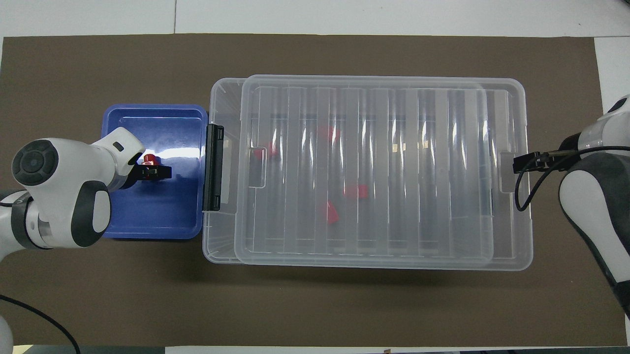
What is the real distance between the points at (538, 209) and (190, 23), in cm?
102.6
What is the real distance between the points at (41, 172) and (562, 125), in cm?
111.5
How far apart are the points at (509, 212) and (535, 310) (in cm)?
33.3
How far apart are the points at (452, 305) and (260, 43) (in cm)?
82.2
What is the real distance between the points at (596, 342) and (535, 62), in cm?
71.2
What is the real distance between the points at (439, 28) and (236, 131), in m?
0.609
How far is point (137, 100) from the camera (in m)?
0.881
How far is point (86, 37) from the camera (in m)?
0.909
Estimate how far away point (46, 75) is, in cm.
89.0
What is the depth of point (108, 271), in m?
0.826
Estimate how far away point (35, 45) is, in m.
0.912
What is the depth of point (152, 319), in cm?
81.1
